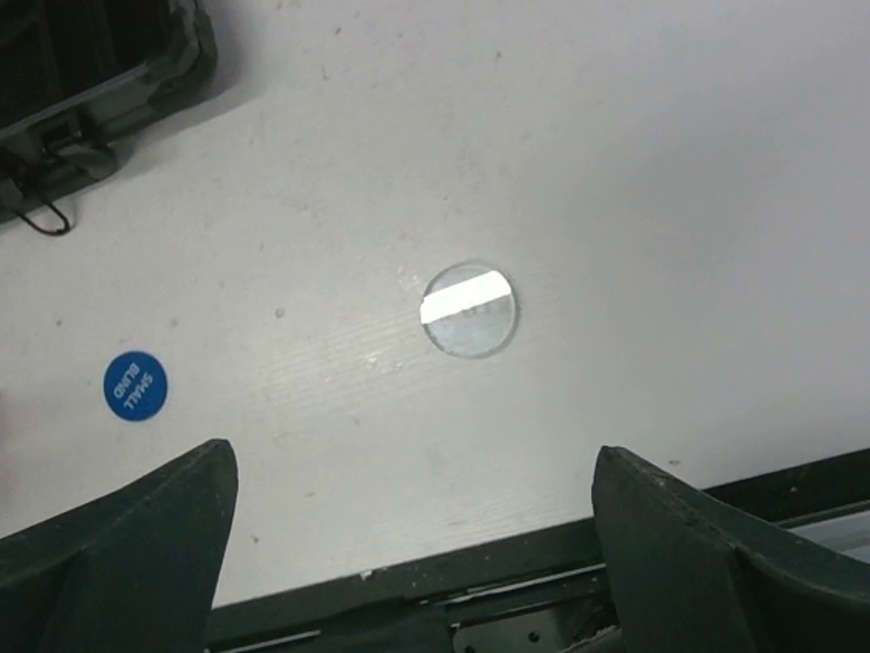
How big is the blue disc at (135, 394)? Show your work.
Actual size ≈ 4.7 cm
Edge pixels: (135, 352), (135, 420)
Apparent size = 420 − 352 = 68 px
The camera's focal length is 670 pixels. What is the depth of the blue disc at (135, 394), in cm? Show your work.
Depth = focal length × actual size ÷ apparent size = 670 × 4.7 ÷ 68 = 46.3 cm
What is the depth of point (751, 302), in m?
0.37
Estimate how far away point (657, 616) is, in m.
0.11
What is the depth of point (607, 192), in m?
0.39
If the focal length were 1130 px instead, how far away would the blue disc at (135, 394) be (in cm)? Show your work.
Depth = focal length × actual size ÷ apparent size = 1130 × 4.7 ÷ 68 = 78.1 cm
